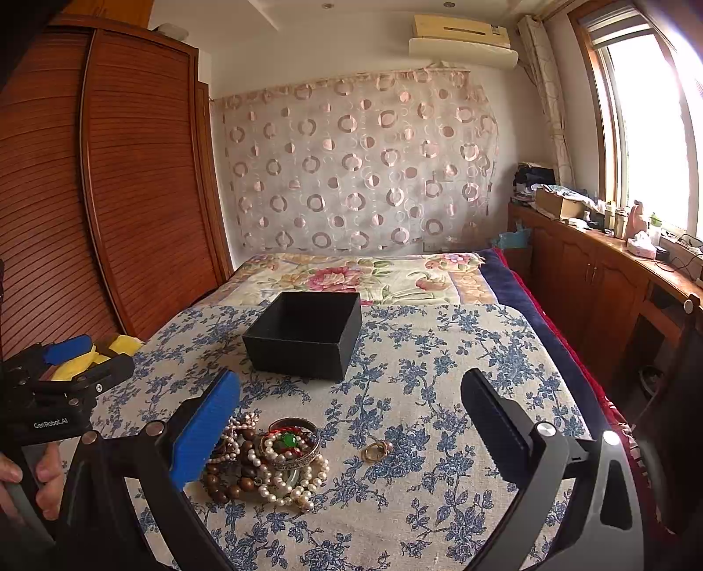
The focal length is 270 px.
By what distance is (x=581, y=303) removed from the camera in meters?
1.063

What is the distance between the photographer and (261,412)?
27.9cm

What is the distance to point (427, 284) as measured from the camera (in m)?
1.183

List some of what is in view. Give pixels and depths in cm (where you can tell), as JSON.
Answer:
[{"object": "blue-flowered bedspread", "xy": [440, 352], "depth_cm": 34.7}, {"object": "small gold ring", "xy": [376, 450]}, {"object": "open black box", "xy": [308, 336]}]

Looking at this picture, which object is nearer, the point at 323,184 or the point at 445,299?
the point at 445,299

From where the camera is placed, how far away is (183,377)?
0.334 meters

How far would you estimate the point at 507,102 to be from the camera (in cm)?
149.2

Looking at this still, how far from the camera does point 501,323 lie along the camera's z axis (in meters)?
0.383

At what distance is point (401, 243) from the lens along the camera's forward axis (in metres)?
2.193

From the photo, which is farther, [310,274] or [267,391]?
[310,274]

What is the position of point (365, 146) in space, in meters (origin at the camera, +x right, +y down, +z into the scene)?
(0.122, -1.163, 1.867)

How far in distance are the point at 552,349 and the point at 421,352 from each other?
2.085 ft

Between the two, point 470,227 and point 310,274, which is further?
point 470,227

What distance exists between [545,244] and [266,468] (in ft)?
6.179

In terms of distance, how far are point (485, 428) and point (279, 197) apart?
2314mm

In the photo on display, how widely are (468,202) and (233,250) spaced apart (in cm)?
211.8

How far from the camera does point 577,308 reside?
1108 millimetres

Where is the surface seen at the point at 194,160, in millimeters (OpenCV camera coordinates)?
(-809, -712, 1111)
